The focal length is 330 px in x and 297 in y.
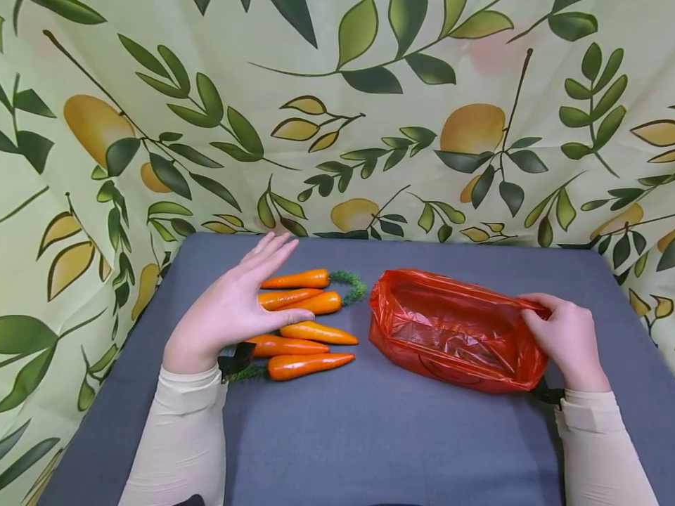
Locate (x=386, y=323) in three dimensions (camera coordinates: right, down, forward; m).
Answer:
(0.083, 0.131, 0.538)

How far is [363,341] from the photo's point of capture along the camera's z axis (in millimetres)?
612

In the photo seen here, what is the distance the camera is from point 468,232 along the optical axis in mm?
758

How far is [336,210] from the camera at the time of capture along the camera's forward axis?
0.720 metres

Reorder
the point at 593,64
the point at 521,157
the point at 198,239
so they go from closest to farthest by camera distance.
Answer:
the point at 593,64
the point at 521,157
the point at 198,239

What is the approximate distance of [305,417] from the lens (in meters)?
0.529

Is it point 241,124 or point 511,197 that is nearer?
point 241,124

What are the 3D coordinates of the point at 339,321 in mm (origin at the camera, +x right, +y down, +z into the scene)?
(6, 149, 638)

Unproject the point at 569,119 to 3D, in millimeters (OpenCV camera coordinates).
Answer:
(376, -240, 500)

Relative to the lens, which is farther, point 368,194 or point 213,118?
point 368,194

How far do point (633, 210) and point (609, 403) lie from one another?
1.588ft

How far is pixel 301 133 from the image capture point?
53.4 cm

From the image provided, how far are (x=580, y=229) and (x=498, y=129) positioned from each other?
367mm

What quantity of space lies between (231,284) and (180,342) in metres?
0.089

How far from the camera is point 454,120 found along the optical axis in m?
0.507

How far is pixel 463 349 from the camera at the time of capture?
585mm

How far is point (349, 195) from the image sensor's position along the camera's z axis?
2.197 ft

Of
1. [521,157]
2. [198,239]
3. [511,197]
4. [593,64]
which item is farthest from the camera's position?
[198,239]

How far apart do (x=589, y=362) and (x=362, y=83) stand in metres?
0.542

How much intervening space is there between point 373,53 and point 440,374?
0.544 meters

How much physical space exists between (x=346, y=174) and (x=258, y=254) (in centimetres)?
25.9

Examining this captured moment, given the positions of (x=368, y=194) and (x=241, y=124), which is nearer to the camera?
(x=241, y=124)

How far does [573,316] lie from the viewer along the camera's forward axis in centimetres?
45.5
